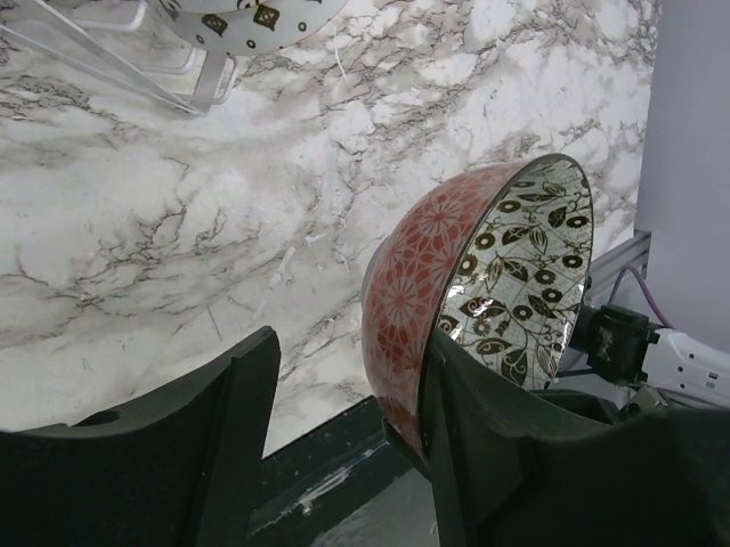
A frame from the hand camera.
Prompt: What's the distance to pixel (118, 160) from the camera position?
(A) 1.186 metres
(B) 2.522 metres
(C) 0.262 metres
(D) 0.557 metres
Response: C

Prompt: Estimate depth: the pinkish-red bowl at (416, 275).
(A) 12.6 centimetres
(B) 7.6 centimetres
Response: A

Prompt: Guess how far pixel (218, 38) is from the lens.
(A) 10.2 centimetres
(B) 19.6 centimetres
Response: B

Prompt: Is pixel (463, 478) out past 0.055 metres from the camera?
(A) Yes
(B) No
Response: A

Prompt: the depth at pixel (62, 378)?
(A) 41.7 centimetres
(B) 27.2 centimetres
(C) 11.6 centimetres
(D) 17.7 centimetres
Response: B

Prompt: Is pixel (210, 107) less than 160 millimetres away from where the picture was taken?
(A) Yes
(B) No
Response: B

